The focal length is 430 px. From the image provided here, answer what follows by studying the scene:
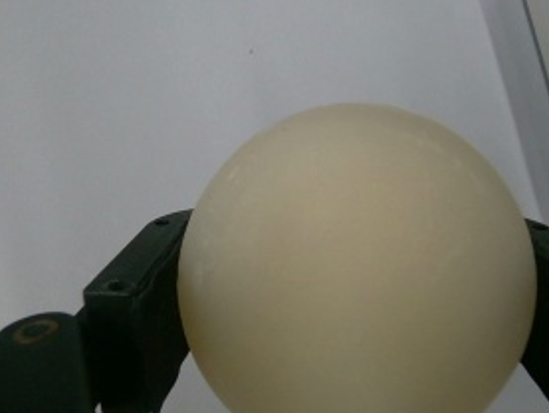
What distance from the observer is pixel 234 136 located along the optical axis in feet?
0.567

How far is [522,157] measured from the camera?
0.160 m

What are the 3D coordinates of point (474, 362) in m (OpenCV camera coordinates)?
(0.030, 0.023, 0.063)

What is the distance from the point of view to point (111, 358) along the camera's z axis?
0.063 metres

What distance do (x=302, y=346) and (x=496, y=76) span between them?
0.149 meters

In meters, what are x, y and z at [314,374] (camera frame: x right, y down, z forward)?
(0.006, 0.024, 0.062)

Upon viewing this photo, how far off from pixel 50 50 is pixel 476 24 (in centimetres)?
17.4

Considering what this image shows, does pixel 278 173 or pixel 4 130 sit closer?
pixel 278 173

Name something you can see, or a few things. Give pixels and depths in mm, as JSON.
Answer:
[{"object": "cream-coloured ball", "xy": [357, 273], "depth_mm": 61}]

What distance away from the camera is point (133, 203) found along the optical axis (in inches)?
6.91

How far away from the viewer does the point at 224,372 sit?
0.068 metres

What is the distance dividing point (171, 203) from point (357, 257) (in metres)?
0.125

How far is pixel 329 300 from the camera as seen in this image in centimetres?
6.1

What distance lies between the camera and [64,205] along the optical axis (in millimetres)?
179

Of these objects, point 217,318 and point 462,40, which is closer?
point 217,318

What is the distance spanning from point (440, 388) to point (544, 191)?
129mm

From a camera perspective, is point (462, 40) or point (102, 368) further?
point (462, 40)

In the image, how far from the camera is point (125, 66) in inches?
7.07
